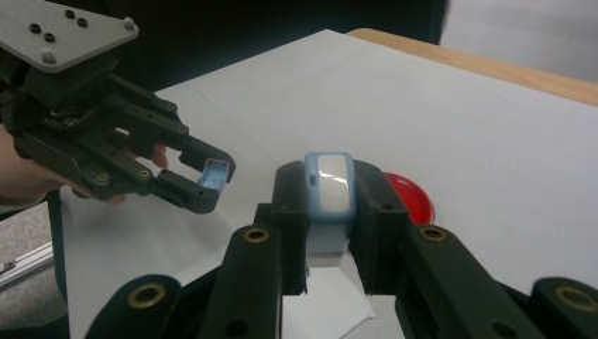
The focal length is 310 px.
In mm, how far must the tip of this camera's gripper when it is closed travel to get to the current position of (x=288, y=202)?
37

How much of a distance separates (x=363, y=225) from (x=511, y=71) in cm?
48.0

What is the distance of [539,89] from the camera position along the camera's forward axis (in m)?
0.388

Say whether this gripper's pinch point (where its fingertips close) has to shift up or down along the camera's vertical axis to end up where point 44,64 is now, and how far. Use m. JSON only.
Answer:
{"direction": "up", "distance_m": 0.054}

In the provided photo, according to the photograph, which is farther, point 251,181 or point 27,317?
point 27,317

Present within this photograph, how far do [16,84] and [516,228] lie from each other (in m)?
0.331

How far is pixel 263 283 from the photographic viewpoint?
0.182 ft

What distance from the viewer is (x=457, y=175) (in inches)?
10.63

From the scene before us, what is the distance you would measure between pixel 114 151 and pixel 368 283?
176 millimetres

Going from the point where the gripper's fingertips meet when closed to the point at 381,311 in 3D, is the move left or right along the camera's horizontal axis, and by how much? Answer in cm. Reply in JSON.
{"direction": "right", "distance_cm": 4.4}

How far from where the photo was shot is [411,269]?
67 mm

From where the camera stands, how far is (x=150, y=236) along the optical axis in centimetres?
26.3

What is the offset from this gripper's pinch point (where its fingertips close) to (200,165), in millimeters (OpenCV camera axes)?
(-82, -9, 117)

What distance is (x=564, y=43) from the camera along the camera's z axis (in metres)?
1.280

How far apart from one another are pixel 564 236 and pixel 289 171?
0.749ft

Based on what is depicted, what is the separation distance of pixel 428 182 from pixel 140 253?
251 mm

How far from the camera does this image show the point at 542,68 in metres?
1.376

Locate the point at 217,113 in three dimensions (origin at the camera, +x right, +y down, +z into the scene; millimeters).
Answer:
(-107, -74, 408)

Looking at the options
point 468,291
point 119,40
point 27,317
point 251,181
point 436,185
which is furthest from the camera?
point 27,317

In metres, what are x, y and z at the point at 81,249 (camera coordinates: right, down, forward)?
(-0.187, 0.069, 0.262)

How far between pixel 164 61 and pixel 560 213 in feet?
3.748

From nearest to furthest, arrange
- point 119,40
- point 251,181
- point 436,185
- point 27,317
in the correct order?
point 119,40 < point 436,185 < point 251,181 < point 27,317

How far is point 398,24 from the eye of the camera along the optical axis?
4.777ft

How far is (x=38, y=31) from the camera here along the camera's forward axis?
0.474 feet

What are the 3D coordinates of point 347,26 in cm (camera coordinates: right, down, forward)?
(21.6, -62.6, 134.0)
